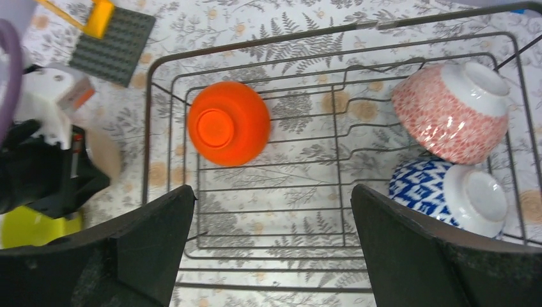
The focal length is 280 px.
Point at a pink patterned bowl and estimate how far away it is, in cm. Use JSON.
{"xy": [450, 115], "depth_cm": 24.5}
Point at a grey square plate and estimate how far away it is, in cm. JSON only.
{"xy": [112, 45], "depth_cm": 46.5}
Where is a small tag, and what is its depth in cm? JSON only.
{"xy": [75, 96], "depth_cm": 26.0}
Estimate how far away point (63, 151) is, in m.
0.27
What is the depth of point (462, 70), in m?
0.25
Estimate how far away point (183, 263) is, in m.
0.40
